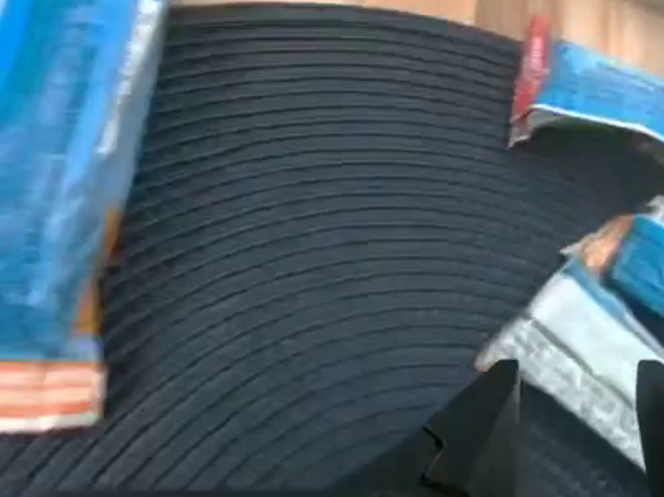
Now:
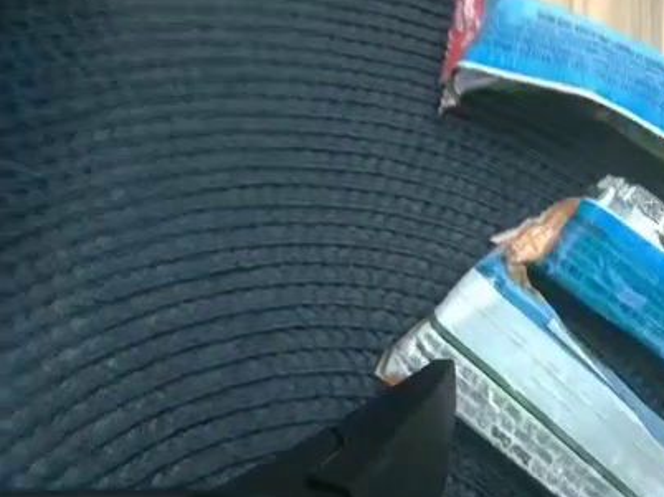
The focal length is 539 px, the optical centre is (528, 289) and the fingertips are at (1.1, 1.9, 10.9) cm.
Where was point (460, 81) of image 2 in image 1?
[531, 120]
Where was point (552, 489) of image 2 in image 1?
[630, 457]
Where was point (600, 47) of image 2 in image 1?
[648, 90]
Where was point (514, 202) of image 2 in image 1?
[574, 220]
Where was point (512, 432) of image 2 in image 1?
[597, 408]
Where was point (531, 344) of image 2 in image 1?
[609, 334]
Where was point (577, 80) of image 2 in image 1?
[631, 117]
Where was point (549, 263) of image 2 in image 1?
[614, 269]
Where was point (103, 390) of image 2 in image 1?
[255, 379]
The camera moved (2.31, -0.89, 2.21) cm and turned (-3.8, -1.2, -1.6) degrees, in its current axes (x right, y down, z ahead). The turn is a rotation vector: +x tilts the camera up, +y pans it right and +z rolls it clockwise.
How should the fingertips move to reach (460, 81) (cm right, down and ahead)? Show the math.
Same point in image 1: (531, 120)
Lens distortion: small
Corrected for the turn = (531, 120) rotated by (3.8, 1.2, 1.6) degrees = (548, 80)
Shift in x = 548 − 460 = 88 px
Pixels from centre = 548 − 528 = 20 px
Depth = (focal length × move right − pixels from centre × move ahead) ÷ shift = (539 × 2.31 − 20 × 2.21) ÷ 88 = (1245.09 − 44.2) ÷ 88 = 1200.89 ÷ 88 = 13.6 cm
Right of the camera = (x − centre x) × depth ÷ focal length = (460 − 528) × 13.6 ÷ 539 = -1.7 cm
Down from the camera = (y − centre y) × depth ÷ focal length = (81 − 289) × 13.6 ÷ 539 = -5.2 cm
From the fingertips = (right, down, depth) − fingertips = (-1.7, -5.2, 13.6) − (1.1, 1.9, 10.9) = (-2.8, -7.1, 2.7) cm
Would closing now pinch that exact spot? no
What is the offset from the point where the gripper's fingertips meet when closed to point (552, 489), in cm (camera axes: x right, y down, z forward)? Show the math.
Same point in image 1: (630, 457)
Lens distortion: small
Corrected for the turn = (630, 457) rotated by (3.8, 1.2, 1.6) degrees = (636, 422)
Shift in x = 636 − 552 = 84 px
Pixels from centre = 636 − 528 = 108 px
Depth = (focal length × move right − pixels from centre × move ahead) ÷ shift = (539 × 2.31 − 108 × 2.21) ÷ 84 = (1245.09 − 238.68) ÷ 84 = 1006.41 ÷ 84 = 12.0 cm
Right of the camera = (x − centre x) × depth ÷ focal length = (552 − 528) × 12.0 ÷ 539 = 0.5 cm
Down from the camera = (y − centre y) × depth ÷ focal length = (489 − 289) × 12.0 ÷ 539 = 4.5 cm
From the fingertips = (right, down, depth) − fingertips = (0.5, 4.5, 12.0) − (1.1, 1.9, 10.9) = (-0.6, 2.6, 1.1) cm
Would closing now pinch that exact spot? no
